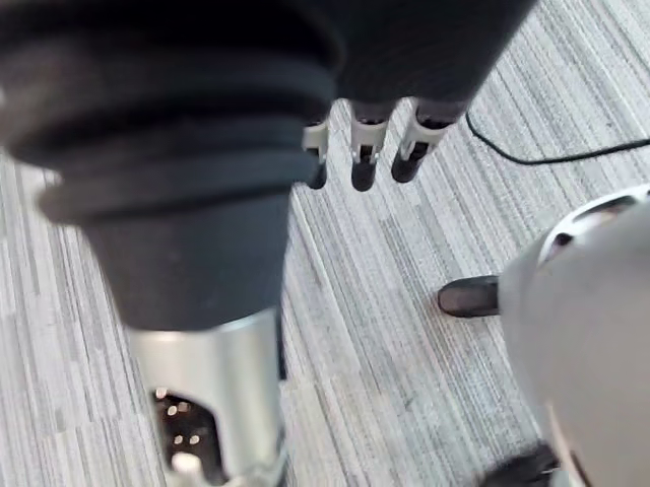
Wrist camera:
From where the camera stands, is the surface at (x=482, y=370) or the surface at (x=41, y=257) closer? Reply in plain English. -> The surface at (x=482, y=370) is closest.
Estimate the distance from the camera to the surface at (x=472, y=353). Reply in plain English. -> About 51.8 centimetres.
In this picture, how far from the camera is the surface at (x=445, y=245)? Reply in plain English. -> I'd say 55.6 centimetres.
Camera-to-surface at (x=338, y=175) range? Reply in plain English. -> The depth is 63.6 centimetres.
